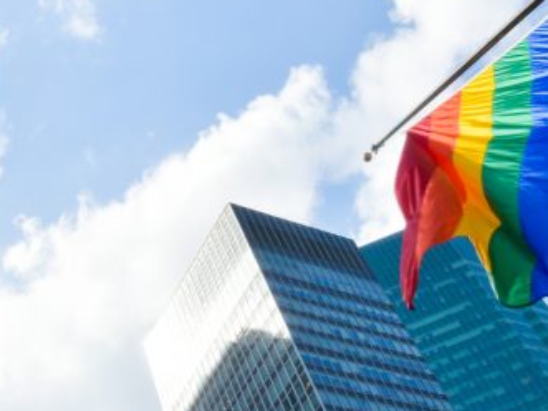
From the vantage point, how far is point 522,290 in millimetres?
20969

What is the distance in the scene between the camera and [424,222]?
896 inches

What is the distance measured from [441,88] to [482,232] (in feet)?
17.8

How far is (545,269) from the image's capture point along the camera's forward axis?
20.9 metres

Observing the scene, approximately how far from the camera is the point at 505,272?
21.6 metres

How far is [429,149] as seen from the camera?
74.1ft

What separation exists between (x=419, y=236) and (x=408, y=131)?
2570 millimetres

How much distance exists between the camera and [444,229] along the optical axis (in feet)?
74.1

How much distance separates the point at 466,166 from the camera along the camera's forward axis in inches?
859

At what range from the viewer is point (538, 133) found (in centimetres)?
2071

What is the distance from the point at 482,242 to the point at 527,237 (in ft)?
4.12

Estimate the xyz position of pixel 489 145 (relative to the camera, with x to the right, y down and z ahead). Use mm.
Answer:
(4696, -1311, 21389)

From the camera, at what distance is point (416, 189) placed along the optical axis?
22982 mm

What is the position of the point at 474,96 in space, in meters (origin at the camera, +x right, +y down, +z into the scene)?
(4.50, -2.44, 22.04)

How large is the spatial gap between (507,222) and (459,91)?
10.9ft

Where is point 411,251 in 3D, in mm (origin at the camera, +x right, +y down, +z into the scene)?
(3253, 1110, 22840)
